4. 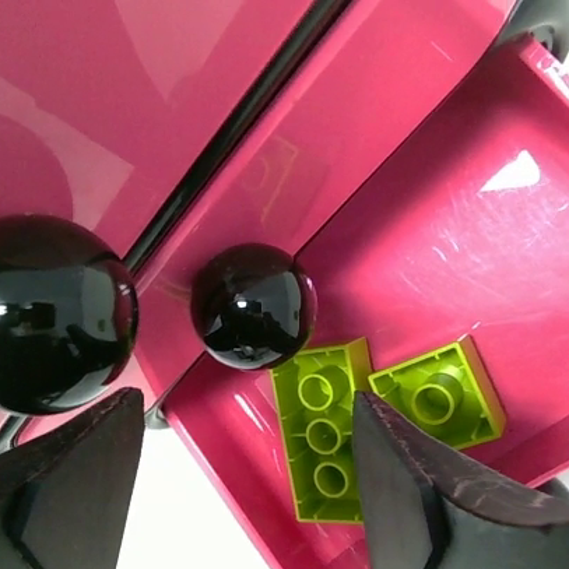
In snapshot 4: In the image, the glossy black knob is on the left.
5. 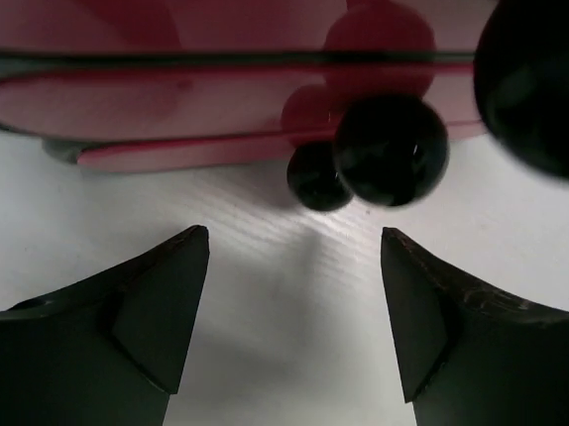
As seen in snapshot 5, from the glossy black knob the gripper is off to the left.
